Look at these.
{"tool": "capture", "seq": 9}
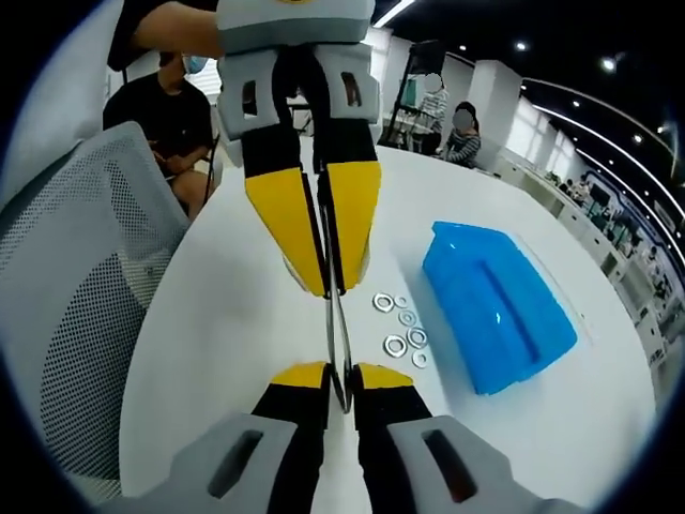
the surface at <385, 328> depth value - 17.1cm.
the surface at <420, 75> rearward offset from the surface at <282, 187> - 120.8cm.
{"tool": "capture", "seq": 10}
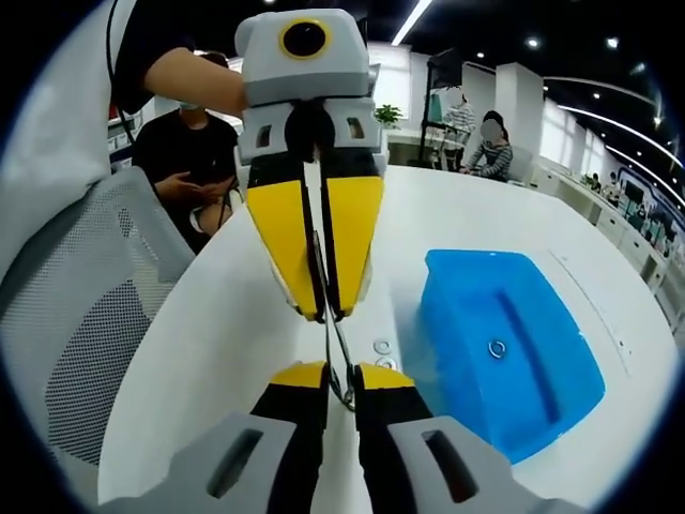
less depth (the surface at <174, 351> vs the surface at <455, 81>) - The surface at <174, 351>.
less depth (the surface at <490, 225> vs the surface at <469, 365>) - The surface at <469, 365>.
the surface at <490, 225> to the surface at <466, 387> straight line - 33.8cm.
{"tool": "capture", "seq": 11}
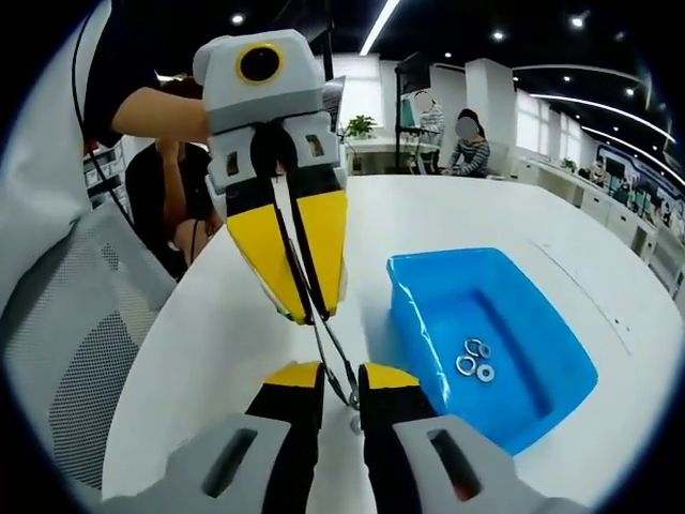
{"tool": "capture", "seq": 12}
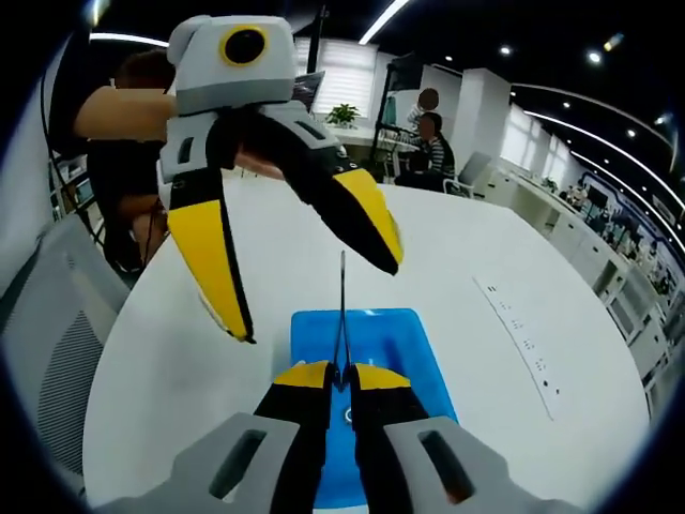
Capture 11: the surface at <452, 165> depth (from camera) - 188.0cm.
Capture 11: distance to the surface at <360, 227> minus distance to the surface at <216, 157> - 25.3cm.
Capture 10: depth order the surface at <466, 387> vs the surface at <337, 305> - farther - The surface at <466, 387>.
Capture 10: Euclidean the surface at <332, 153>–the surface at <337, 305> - 6.3cm.
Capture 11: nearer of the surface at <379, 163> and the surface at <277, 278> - The surface at <277, 278>.
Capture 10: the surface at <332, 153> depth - 8.8cm.
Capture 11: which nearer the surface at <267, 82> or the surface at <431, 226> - The surface at <267, 82>.
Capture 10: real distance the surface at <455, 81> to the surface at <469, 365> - 186.3cm.
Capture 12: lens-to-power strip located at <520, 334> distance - 26.0cm.
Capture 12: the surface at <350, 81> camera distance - 314.6cm.
